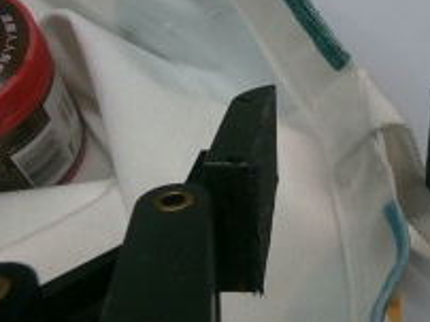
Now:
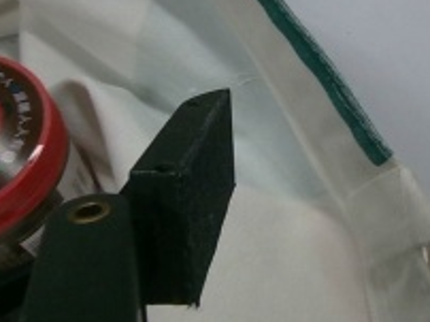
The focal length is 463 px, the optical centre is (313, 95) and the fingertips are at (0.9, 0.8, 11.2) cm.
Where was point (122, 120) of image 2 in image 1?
[102, 46]
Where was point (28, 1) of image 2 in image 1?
out of view
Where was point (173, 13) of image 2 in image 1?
out of view
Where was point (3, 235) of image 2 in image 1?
out of view
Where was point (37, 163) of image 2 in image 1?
[24, 75]
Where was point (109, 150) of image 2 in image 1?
[91, 82]
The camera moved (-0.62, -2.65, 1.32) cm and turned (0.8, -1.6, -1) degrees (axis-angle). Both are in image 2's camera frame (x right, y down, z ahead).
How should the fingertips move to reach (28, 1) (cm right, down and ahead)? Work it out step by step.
Match in image 1: out of view, so can't triangulate
Depth by eye ≈ 20.9 cm
Right of the camera = (x - centre x) · depth / focal length = (28 - 313) · 20.9 / 463 = -12.9 cm
Down from the camera = (y - centre y) · depth / focal length = (1 - 95) · 20.9 / 463 = -4.2 cm
From the fingertips = (right, down, depth) - fingertips = (-12.9, -4.2, 20.9) - (0.9, 0.8, 11.2) = (-13.8, -5.0, 9.7) cm
Between the fingers? no
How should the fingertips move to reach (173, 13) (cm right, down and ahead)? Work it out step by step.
Match in image 1: out of view, so can't triangulate
Depth by eye ≈ 19.4 cm
Right of the camera = (x - centre x) · depth / focal length = (173 - 313) · 19.4 / 463 = -5.9 cm
Down from the camera = (y - centre y) · depth / focal length = (13 - 95) · 19.4 / 463 = -3.4 cm
From the fingertips = (right, down, depth) - fingertips = (-5.9, -3.4, 19.4) - (0.9, 0.8, 11.2) = (-6.8, -4.2, 8.2) cm
Between the fingers? no
